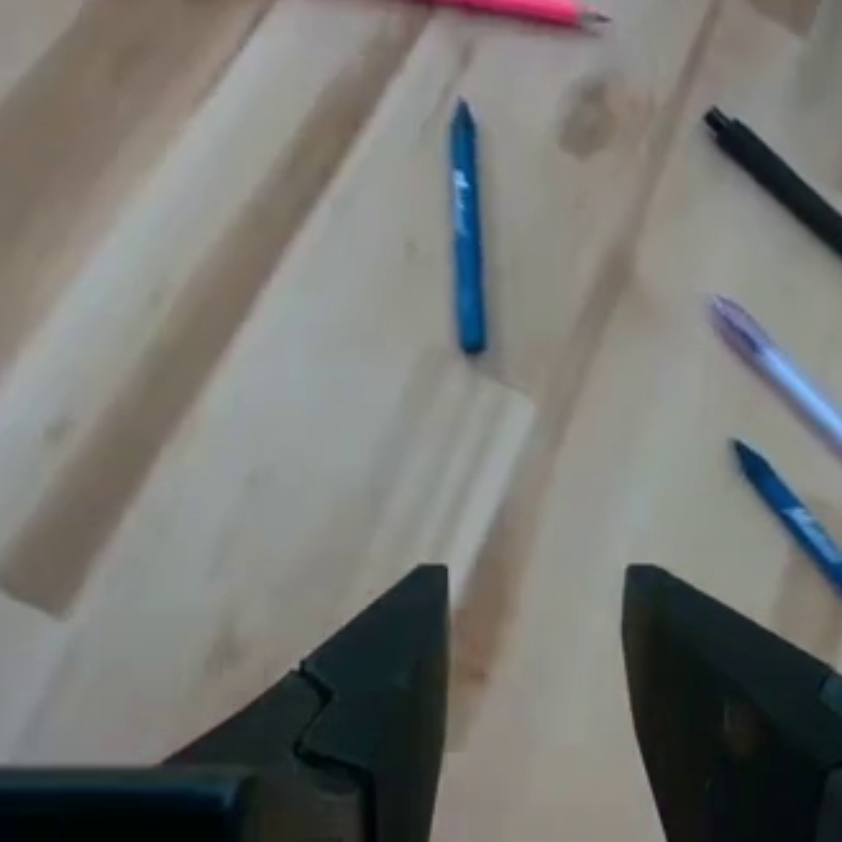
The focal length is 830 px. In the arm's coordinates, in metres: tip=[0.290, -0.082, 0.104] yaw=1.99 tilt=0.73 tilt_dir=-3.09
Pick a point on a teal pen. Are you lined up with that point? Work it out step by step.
Teal pen: at (766, 482)
Spot straight below the gripper: (378, 676)
Offset right in the picture ~ 0.123 m
Offset up in the picture ~ 0.062 m
Picture right, in the arm's axes = (cos(yaw), sin(yaw)) = (cos(1.99), sin(1.99)) = (-0.407, 0.913)
Picture up, in the arm's axes = (-sin(yaw), cos(yaw)) = (-0.913, -0.407)
Move = offset right * picture right + offset up * picture up = 0.123 * (-0.407, 0.913) + 0.062 * (-0.913, -0.407) = (-0.107, 0.087) m
Goal = tip + move = (0.290, -0.082) + (-0.107, 0.087) = (0.183, 0.005) m
Length of the move = sqrt((-0.107)**2 + 0.087**2) = 0.138 m
Lined up (within 0.02 m)? 0.138 >= 0.02, so no
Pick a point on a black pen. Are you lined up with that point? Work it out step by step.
Black pen: at (738, 139)
Spot straight below the gripper: (378, 676)
Offset right in the picture ~ 0.126 m
Offset up in the picture ~ 0.194 m
Picture right, in the arm's axes = (cos(yaw), sin(yaw)) = (cos(1.99), sin(1.99)) = (-0.407, 0.913)
Picture up, in the arm's axes = (-sin(yaw), cos(yaw)) = (-0.913, -0.407)
Move = offset right * picture right + offset up * picture up = 0.126 * (-0.407, 0.913) + 0.194 * (-0.913, -0.407) = (-0.228, 0.036) m
Goal = tip + move = (0.290, -0.082) + (-0.228, 0.036) = (0.062, -0.046) m
Length of the move = sqrt((-0.228)**2 + 0.036**2) = 0.231 m
Lined up (within 0.02 m)? 0.231 >= 0.02, so no
